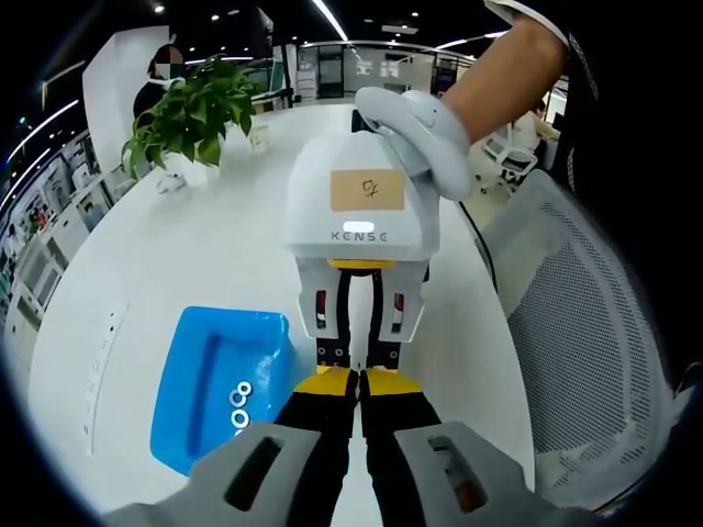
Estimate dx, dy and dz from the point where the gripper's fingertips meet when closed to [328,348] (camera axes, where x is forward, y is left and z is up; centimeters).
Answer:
(3.5, 2.1, 0.0)

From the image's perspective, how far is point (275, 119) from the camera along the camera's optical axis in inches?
42.41

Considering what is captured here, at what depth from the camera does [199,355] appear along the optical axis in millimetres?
198

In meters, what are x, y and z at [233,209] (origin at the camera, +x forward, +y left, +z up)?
(0.409, 0.242, 0.109)

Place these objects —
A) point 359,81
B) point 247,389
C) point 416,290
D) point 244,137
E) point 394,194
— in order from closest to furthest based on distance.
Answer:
1. point 394,194
2. point 416,290
3. point 247,389
4. point 244,137
5. point 359,81

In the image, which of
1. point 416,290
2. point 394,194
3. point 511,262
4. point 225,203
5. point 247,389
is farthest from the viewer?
point 225,203

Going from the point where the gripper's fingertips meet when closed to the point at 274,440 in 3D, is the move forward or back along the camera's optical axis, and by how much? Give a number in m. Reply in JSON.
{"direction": "back", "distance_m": 0.069}

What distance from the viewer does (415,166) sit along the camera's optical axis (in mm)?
82

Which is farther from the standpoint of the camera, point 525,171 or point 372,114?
point 525,171

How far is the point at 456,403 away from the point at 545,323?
16.3 cm

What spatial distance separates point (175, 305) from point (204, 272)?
0.230 feet

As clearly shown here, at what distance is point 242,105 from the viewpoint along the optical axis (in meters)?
0.388

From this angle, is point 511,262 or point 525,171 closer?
point 511,262

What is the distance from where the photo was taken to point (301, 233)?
8.1 centimetres

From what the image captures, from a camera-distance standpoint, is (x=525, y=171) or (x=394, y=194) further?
(x=525, y=171)

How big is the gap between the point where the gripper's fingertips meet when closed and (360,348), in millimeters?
114

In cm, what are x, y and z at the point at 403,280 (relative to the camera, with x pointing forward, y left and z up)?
(14.1, -3.1, -1.0)

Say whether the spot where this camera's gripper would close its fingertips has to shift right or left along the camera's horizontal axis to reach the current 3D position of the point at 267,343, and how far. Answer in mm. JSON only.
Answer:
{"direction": "left", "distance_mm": 94}

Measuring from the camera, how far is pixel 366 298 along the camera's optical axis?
26.9cm

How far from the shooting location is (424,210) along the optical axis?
0.087 meters

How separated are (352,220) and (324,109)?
4.878 ft

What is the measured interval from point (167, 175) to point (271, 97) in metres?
1.229

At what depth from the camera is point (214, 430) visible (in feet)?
0.493

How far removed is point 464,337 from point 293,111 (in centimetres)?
155.7

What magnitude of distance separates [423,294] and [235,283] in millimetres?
245

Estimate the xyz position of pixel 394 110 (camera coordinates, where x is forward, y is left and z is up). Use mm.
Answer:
(74, -16, 59)

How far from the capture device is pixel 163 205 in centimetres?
45.3
